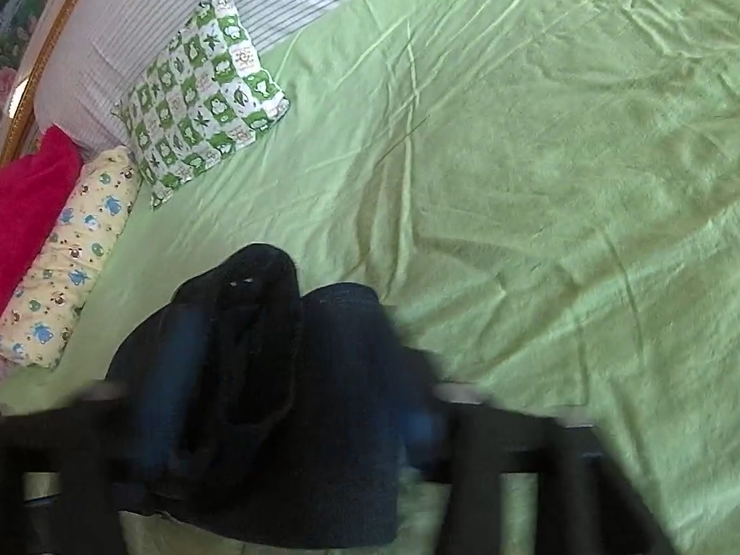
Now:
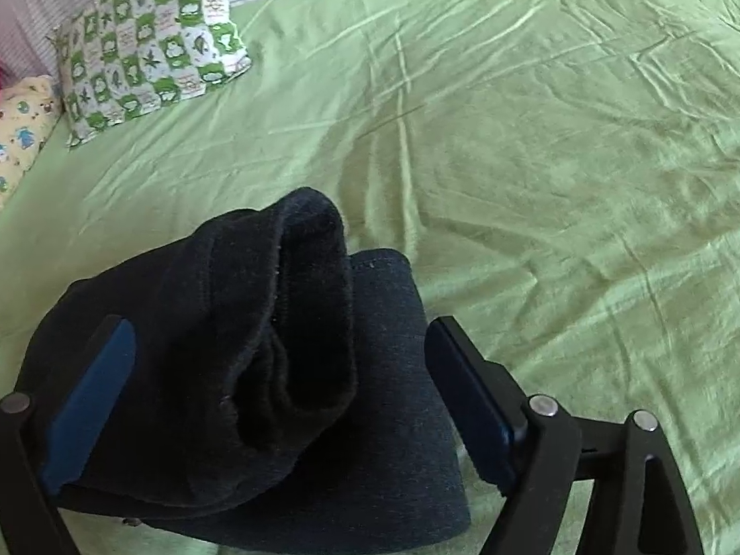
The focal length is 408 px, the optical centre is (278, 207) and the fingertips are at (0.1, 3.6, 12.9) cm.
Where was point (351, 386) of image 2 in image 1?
[286, 405]
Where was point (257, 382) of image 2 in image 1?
[209, 404]
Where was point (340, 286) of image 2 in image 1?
[292, 322]
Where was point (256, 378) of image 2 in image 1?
[209, 401]
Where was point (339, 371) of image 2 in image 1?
[280, 392]
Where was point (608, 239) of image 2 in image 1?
[587, 236]
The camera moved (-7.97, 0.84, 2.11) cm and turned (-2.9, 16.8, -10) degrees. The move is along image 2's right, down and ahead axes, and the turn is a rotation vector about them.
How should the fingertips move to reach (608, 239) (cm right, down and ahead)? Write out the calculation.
Match in image 1: (587, 236)
Lens distortion: too large to triangulate
Estimated depth: about 15.4 cm
Right of the camera: about 16.5 cm
Down from the camera: about 1.6 cm
Offset = (right, down, depth) - fingertips = (16.5, 1.6, 15.4) - (0.1, 3.6, 12.9) = (16.4, -2.0, 2.5) cm
Between the fingers? no
